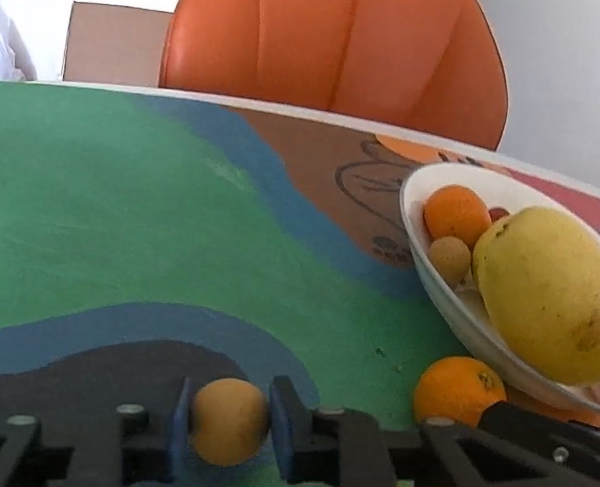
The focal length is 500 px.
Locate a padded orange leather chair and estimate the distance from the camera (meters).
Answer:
[333, 31], 0.640 meters

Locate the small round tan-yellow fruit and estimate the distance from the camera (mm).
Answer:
(229,421), 124 mm

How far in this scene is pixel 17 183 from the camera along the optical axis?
0.788ft

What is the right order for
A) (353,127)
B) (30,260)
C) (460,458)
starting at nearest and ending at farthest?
1. (460,458)
2. (30,260)
3. (353,127)

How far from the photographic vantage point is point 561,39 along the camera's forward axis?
122.8 cm

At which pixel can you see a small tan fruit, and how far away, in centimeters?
[450,257], 25.2 centimeters

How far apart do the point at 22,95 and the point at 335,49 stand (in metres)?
0.45

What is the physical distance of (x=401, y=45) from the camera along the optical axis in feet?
2.15

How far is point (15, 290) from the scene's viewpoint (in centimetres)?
18.7

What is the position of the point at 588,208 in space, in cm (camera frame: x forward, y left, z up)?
(48.9, -32.4, 4.2)

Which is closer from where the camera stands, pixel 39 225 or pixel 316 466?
pixel 316 466

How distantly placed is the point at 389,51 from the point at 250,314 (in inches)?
21.82

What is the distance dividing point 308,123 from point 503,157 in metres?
0.24

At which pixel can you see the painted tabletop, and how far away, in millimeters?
[51,225], 224 millimeters

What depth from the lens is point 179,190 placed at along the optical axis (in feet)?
0.91

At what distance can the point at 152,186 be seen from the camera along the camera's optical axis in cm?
27.3

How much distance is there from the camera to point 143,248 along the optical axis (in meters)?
0.23

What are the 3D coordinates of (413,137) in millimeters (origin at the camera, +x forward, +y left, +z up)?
(456, -109, 100)

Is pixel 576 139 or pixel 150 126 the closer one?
pixel 150 126

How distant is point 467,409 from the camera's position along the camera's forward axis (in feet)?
0.58

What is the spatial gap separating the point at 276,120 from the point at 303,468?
0.33 meters
